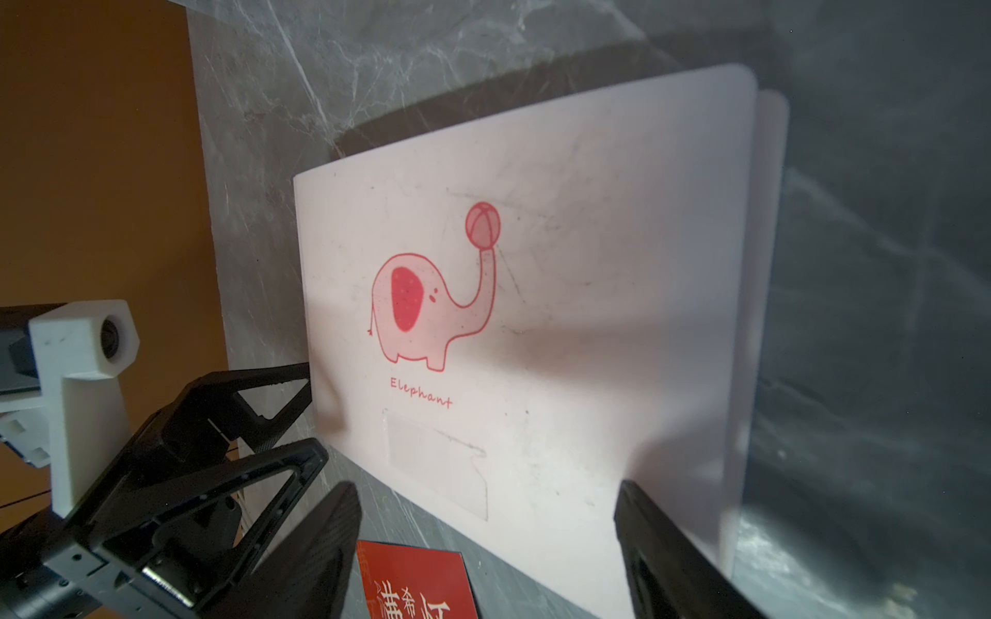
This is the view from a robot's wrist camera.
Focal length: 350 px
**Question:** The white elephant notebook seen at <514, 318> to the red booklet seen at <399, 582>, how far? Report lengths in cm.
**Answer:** 21.5

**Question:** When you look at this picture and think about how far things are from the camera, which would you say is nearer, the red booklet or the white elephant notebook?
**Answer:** white elephant notebook

